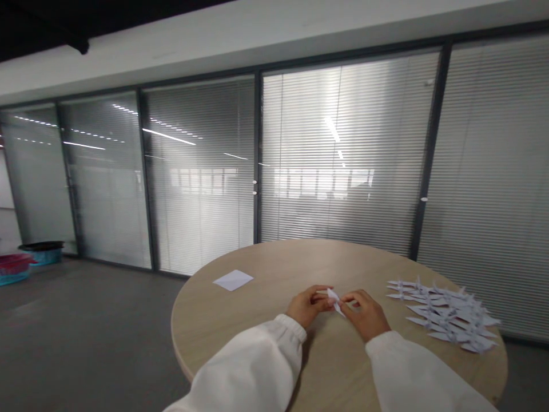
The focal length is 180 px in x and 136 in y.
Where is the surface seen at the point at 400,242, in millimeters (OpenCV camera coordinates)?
(846, 328, 1121)

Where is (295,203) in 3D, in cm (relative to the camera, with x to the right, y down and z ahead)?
(15.4, -2.1, 131.7)

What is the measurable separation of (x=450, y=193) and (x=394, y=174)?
348 millimetres

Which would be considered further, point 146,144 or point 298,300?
point 146,144

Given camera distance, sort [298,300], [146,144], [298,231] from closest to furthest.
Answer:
[298,300] < [298,231] < [146,144]

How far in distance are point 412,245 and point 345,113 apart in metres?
1.246

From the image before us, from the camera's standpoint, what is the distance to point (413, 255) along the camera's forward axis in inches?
41.22

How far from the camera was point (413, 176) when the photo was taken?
997mm

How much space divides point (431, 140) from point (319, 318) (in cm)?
129.8

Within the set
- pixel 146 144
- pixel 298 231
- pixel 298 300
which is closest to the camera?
pixel 298 300

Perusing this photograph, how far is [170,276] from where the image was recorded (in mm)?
2194

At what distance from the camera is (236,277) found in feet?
2.004

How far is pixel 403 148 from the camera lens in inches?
40.43

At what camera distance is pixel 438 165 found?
0.946 metres

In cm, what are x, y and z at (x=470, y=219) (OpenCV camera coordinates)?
(116.2, 11.1, 92.7)

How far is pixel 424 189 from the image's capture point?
978mm

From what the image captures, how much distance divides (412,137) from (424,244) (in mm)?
895

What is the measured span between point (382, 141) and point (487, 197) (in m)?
0.774

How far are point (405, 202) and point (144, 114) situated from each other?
2.365 metres

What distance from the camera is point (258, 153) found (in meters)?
1.344

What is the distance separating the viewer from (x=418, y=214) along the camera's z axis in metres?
1.008

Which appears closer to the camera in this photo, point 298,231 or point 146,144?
point 298,231
